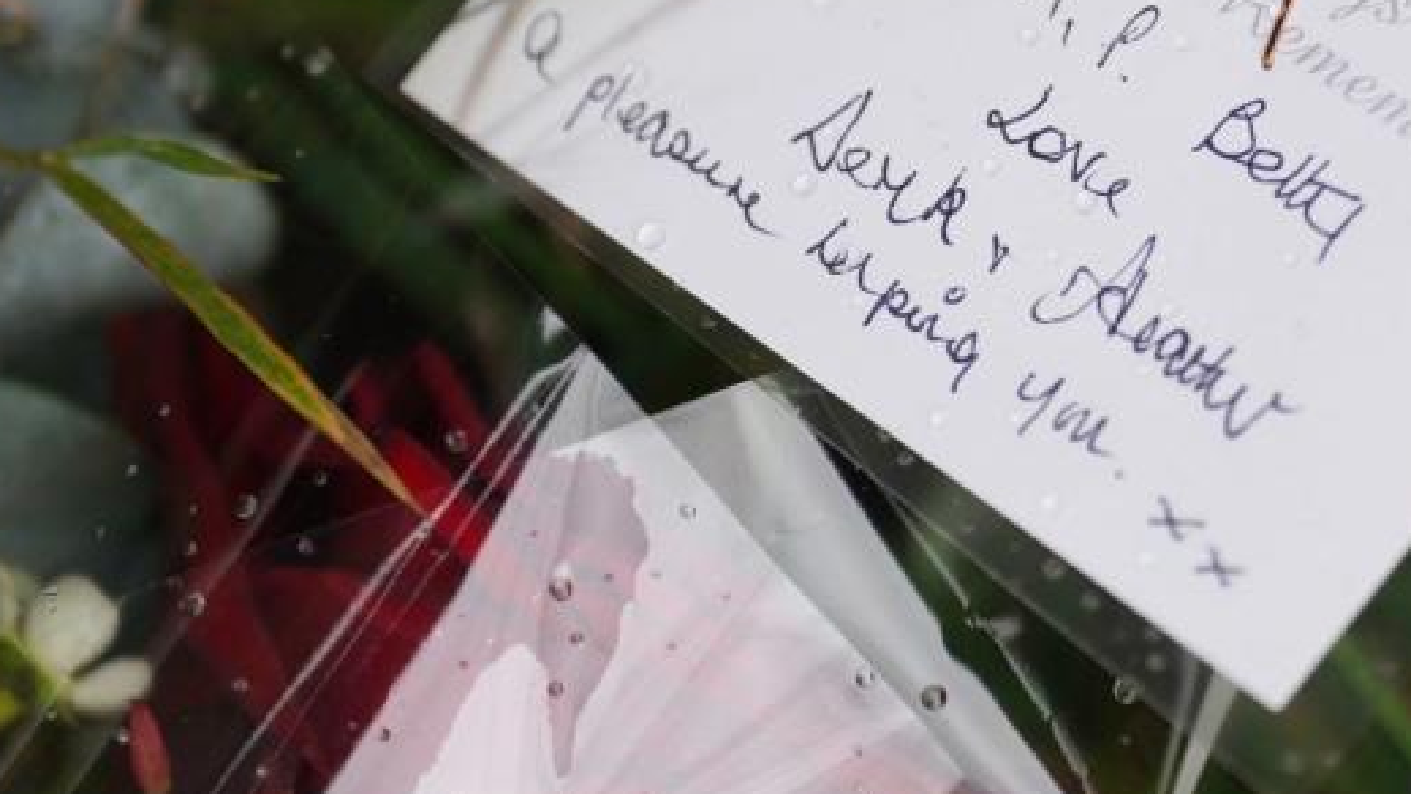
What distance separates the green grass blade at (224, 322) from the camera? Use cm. The green grass blade at (224, 322) sits 31.3 cm from the camera.
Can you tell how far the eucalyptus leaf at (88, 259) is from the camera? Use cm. The camera's distance to the eucalyptus leaf at (88, 259) comes out to 34.1 cm.
